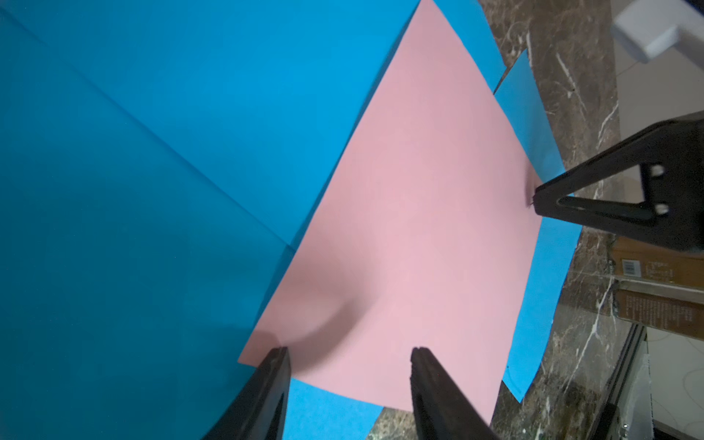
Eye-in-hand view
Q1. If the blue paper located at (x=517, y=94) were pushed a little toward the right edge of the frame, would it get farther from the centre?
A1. yes

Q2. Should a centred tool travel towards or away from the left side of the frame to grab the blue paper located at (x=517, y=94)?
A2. away from

